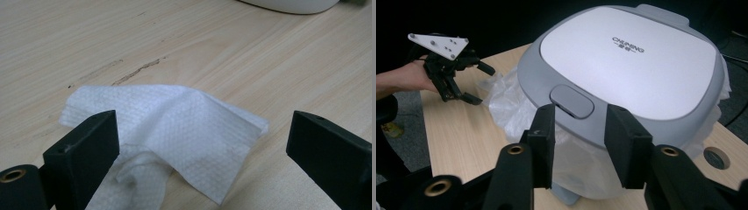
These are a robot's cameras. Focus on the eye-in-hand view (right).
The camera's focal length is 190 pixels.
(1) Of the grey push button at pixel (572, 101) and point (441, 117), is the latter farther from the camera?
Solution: yes
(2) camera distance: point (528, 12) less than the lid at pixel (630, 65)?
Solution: no
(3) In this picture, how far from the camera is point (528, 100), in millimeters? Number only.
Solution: 177
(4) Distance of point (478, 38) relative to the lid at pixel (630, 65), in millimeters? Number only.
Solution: 585
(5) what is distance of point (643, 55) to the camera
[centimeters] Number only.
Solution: 19.5
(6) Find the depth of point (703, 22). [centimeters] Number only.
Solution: 128.4
